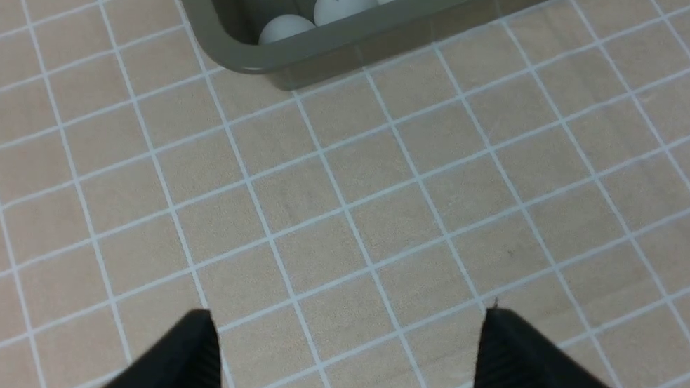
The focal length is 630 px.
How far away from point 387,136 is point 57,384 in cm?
23.2

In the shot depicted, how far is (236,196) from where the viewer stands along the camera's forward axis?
37.5cm

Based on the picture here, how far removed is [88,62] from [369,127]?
0.186m

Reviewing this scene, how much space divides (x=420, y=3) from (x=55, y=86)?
239 millimetres

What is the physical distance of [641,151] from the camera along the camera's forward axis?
15.02 inches

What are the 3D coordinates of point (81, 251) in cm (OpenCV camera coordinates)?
(-15.2, 3.3, 36.5)

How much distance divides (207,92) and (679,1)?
0.309 meters

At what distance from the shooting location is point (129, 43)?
41.1 centimetres

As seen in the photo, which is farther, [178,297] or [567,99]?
[567,99]

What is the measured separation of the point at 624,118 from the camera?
38.9 centimetres

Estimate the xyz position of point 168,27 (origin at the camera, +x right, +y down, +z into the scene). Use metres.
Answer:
(-0.115, -0.109, 0.414)

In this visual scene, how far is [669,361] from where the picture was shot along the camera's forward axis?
1.121ft

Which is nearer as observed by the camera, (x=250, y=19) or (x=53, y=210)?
(x=53, y=210)

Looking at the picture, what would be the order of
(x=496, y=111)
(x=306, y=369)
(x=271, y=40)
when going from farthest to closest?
(x=496, y=111) → (x=271, y=40) → (x=306, y=369)

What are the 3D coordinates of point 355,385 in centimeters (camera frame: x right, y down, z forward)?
(0.6, 10.2, 33.9)

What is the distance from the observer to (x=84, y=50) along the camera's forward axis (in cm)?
40.9

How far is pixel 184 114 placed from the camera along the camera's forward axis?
39.3cm

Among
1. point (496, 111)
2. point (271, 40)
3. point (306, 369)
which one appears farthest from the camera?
point (496, 111)

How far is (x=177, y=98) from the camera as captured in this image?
0.397 metres

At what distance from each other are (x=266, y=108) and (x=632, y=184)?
0.730 ft

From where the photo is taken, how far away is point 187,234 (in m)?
0.368

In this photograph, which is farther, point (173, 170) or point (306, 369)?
point (173, 170)

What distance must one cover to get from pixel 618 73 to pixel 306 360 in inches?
10.19
